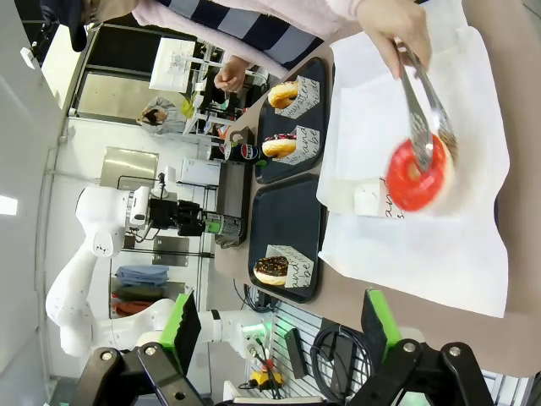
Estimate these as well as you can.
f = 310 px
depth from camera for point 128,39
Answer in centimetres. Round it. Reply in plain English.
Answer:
Along the camera's viewing axis, point 128,39 is 298 cm out.
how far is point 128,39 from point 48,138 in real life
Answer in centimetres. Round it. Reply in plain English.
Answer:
The Euclidean distance from point 48,138 to point 128,39 measures 149 cm.
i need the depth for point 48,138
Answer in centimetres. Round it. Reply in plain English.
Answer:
Point 48,138 appears at a camera distance of 247 cm.
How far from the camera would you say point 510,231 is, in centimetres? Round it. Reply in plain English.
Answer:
Point 510,231 is at a depth of 25 cm.
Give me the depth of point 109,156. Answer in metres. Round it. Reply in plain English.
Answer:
Along the camera's viewing axis, point 109,156 is 2.94 m out.
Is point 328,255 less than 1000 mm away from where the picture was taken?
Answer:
Yes.
